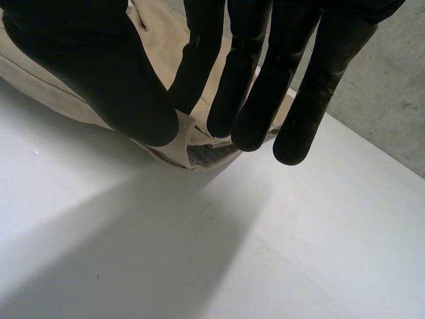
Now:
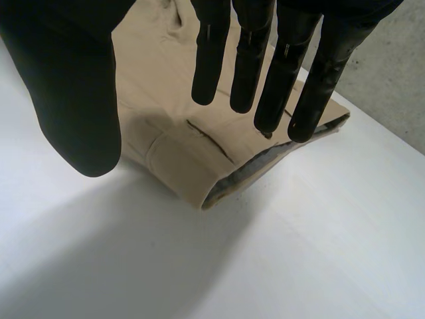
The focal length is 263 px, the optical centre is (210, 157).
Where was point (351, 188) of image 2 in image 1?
[321, 192]
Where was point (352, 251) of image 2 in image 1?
[325, 260]
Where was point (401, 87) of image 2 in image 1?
[362, 90]
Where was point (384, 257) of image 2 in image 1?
[357, 263]
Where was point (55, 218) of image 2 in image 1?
out of view
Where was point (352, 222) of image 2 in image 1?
[323, 229]
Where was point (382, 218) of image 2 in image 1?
[353, 221]
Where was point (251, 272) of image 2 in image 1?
[215, 298]
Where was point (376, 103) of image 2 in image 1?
[341, 106]
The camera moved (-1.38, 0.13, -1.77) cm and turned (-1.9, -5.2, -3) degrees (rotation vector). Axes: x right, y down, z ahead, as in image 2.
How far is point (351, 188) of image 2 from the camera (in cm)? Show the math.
In image 1: (321, 192)
Lens distortion: small
Corrected for the turn = (321, 192) rotated by (1.9, 5.2, 3) degrees = (348, 191)
Parallax in x = 348 - 351 = -3 px, too small to triangulate
Depth ~ 30.0 cm
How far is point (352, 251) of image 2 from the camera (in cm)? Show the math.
In image 1: (325, 260)
Lens distortion: small
Corrected for the turn = (325, 260) rotated by (1.9, 5.2, 3) degrees = (347, 261)
Parallax in y = 261 - 251 = 10 px
Pixels from centre = 261 - 157 = 104 px
Depth = (focal length * move down - pixels from centre * move ahead) / parallax = (263 * 0.13 - 104 * (-1.77)) / 10 = (34.19 - (-184.08)) / 10 = 218.27 / 10 = 21.8 cm
